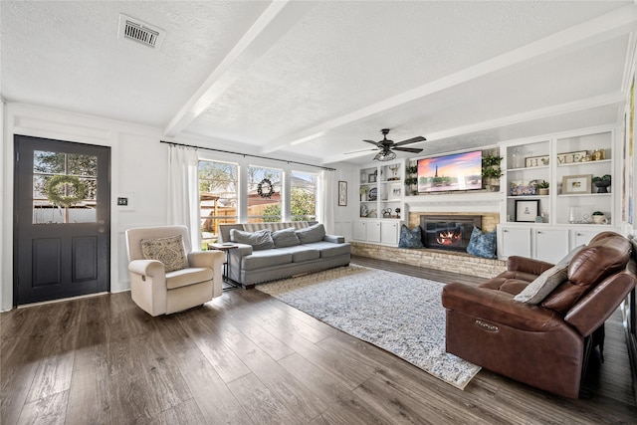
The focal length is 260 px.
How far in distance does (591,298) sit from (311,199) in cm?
553

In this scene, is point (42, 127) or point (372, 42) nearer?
point (372, 42)

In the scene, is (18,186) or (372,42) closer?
(372,42)

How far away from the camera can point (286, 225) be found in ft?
18.3

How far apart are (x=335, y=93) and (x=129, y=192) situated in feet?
11.0

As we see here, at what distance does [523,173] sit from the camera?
15.6 ft

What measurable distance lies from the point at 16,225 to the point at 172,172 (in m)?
1.86

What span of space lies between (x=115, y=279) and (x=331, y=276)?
327cm

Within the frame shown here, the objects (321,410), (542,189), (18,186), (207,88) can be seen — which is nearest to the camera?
(321,410)

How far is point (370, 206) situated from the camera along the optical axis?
7.33 metres

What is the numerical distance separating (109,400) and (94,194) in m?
3.11

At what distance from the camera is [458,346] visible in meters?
1.98

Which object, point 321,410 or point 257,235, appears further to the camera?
point 257,235

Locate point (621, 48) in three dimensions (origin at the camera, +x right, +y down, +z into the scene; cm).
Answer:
(239, -130, 205)

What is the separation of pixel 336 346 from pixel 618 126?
492 centimetres

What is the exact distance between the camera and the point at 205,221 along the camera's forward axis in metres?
4.89

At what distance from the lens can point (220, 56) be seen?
87.0 inches

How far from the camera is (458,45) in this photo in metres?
2.05

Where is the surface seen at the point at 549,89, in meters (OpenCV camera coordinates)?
(2.46, -1.31, 2.77)

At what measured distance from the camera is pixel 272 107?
10.9 feet

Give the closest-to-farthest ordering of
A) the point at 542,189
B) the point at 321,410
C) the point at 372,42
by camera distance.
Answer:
1. the point at 321,410
2. the point at 372,42
3. the point at 542,189

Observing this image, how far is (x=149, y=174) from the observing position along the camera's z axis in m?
4.07

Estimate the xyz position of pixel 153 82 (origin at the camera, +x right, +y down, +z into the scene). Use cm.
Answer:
(-168, -133, 265)
